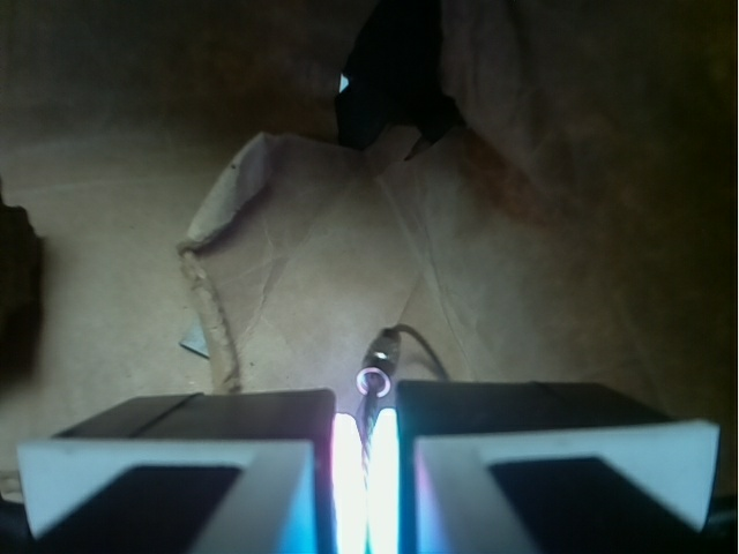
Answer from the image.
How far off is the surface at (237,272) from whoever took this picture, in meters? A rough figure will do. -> 0.08 m
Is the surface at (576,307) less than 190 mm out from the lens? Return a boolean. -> true
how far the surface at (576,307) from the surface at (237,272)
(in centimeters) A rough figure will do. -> 7 cm
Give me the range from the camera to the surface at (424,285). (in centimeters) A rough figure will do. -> 9 cm
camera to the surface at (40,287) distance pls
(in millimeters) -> 71 mm
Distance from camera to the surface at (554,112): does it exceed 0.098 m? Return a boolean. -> false
